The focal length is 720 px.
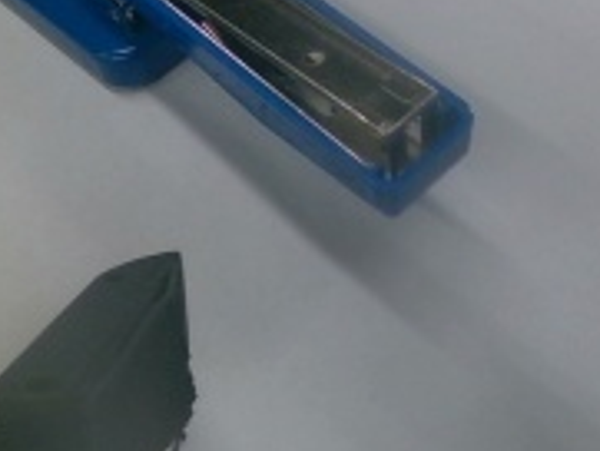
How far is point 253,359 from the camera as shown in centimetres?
15.0

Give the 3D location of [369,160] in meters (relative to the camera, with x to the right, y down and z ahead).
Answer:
(0.013, -0.011, 0.128)

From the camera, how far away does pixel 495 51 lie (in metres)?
0.177

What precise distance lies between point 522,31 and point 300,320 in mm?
92

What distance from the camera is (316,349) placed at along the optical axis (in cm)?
14.8

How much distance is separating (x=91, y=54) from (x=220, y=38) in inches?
1.93

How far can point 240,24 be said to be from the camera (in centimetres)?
14.9

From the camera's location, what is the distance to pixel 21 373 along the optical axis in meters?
0.073

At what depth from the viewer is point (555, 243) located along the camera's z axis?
151mm

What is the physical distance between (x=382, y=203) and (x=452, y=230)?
0.103 ft

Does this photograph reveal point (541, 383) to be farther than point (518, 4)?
No

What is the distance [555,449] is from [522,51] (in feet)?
0.317

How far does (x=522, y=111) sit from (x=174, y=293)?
4.25 inches

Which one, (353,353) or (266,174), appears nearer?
(353,353)

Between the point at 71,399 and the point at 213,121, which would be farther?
the point at 213,121

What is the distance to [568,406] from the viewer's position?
13.4 cm

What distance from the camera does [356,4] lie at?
190 mm

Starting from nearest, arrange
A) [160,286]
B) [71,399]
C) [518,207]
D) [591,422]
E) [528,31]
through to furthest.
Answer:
1. [71,399]
2. [160,286]
3. [591,422]
4. [518,207]
5. [528,31]

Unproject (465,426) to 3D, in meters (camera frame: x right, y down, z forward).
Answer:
(0.032, 0.039, 0.136)

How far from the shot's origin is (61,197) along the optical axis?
0.176 meters

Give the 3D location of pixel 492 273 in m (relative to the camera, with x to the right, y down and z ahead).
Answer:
(0.041, 0.010, 0.150)

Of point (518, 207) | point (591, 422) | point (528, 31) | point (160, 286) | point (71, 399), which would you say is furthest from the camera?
point (528, 31)

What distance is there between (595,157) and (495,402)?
0.203 ft
